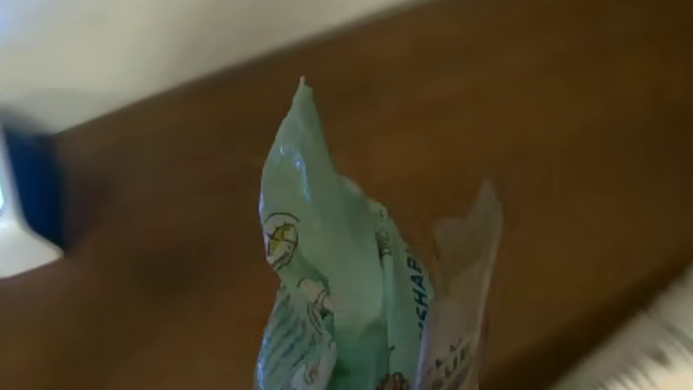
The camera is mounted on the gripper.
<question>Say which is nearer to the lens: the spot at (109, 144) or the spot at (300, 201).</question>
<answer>The spot at (300, 201).</answer>
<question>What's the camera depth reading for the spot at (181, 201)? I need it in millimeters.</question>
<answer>Around 494mm.</answer>
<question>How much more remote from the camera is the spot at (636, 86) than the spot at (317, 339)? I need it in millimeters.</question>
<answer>Around 298mm.</answer>
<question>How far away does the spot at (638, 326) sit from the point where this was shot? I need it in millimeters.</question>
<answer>Around 315mm.</answer>
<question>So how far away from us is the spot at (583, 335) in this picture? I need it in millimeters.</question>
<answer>Around 345mm.</answer>
